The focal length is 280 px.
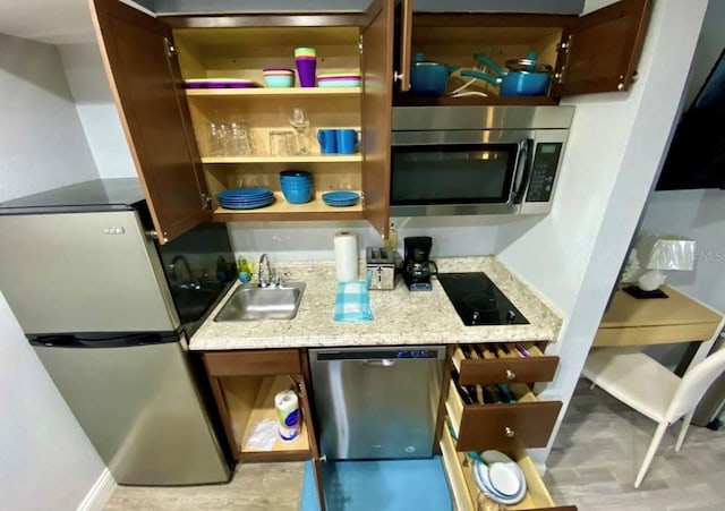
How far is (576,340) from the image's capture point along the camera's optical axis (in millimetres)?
1125

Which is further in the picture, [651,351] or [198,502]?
[651,351]

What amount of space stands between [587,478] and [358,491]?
1.17 m

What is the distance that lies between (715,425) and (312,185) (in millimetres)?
2655

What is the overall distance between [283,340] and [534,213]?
1165mm

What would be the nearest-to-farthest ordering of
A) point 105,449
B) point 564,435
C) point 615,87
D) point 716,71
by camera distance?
point 615,87 < point 716,71 < point 105,449 < point 564,435

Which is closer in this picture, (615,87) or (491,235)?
(615,87)

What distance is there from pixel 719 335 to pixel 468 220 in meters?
1.33

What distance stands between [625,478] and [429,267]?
1.46m

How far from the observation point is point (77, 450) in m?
1.26

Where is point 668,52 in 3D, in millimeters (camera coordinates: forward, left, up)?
(753, -814, 539)

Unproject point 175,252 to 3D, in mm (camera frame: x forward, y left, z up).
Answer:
(1052, 696, 13)

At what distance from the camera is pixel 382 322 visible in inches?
47.6

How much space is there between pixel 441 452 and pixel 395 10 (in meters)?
1.88

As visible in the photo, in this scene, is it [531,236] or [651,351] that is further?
[651,351]

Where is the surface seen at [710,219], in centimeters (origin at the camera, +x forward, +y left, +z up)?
(155, -191, 20)

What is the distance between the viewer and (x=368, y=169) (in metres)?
1.11

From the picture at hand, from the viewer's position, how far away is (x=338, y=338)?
1134 millimetres

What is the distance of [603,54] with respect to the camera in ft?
2.84

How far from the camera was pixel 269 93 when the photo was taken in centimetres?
108

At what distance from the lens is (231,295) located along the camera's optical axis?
1.49 metres

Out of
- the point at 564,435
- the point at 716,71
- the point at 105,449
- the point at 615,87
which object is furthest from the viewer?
the point at 564,435

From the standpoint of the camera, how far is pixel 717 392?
62.3 inches
